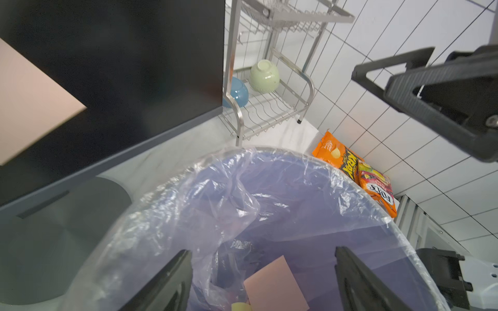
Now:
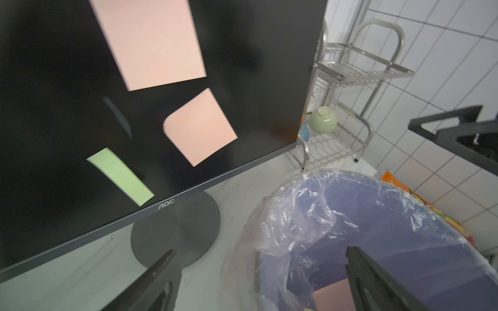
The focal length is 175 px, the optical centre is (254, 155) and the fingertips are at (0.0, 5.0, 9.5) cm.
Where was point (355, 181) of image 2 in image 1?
[278, 160]
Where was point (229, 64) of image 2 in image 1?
out of view
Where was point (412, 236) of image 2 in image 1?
[339, 218]
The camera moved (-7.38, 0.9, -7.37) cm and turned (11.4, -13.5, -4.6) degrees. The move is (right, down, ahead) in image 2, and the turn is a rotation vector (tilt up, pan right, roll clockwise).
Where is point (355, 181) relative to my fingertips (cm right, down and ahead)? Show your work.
Same point in image 1: (278, 160)
Lens distortion: small
With the camera's turn undone = (278, 160) rotated by (-11.4, 13.5, 4.6) degrees = (322, 201)
Shift in x = 322 - 355 = -33 px
Pixels from centre = 322 - 254 = 68 px
Depth = (focal length × move right - pixels from centre × move ahead) / shift = (175 × (-7.38) - 68 × (-7.37)) / (-33) = (-1291.5 - (-501.16)) / (-33) = -790.34 / (-33) = 23.9 cm
Right of the camera ≈ 13.8 cm
Down from the camera ≈ 3.3 cm
From the fingertips = (right, down, depth) - fingertips = (13.8, 3.3, 23.9) - (0.0, 5.0, 9.5) = (13.8, -1.7, 14.4) cm
Is that point where the fingertips would close? no
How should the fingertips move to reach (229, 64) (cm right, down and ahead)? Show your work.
Same point in image 1: out of view, so can't triangulate
Depth by eye ≈ 22.1 cm
Right of the camera ≈ -3.1 cm
Down from the camera ≈ -10.8 cm
From the fingertips = (right, down, depth) - fingertips = (-3.1, -10.8, 22.1) - (0.0, 5.0, 9.5) = (-3.1, -15.8, 12.6) cm
Is that point where the fingertips would close? no
